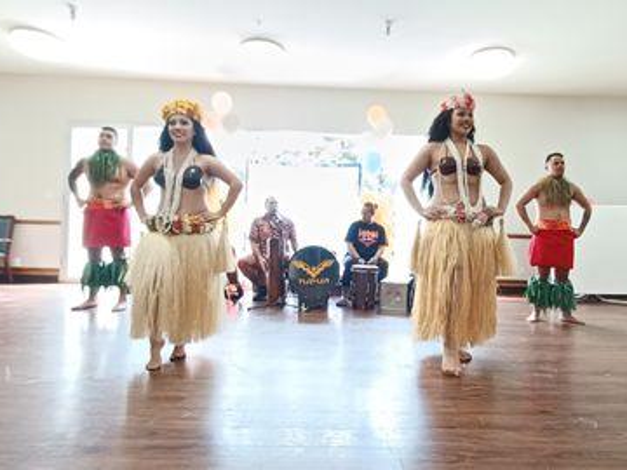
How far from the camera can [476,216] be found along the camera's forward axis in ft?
8.55

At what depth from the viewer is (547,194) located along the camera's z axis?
170 inches

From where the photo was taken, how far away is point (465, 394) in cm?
218

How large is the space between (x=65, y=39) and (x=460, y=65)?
458 centimetres

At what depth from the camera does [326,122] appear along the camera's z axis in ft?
24.0

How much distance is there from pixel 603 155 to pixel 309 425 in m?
7.04

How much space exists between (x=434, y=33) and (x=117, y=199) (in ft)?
11.7

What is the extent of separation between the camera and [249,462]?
1.56m

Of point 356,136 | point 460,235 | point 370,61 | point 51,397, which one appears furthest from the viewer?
point 356,136

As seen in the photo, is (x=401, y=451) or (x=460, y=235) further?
(x=460, y=235)

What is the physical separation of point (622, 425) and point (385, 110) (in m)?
6.05

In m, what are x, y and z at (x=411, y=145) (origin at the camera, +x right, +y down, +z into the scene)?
(1.48, -1.34, 7.31)

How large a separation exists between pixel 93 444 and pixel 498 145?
6.76 metres

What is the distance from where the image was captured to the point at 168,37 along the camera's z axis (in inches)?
221

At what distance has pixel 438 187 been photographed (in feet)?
8.92

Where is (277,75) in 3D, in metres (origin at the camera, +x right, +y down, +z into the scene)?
(-0.47, -2.17, 6.84)

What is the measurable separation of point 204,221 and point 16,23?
14.2ft

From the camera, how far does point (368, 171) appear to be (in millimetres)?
7032

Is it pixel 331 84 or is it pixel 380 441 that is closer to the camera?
pixel 380 441

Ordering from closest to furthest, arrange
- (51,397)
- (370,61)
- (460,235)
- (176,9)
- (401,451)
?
(401,451), (51,397), (460,235), (176,9), (370,61)

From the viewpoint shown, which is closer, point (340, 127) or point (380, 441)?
point (380, 441)

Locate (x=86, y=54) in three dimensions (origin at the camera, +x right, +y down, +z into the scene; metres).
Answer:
(-2.76, -2.21, 6.34)

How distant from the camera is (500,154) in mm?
7146
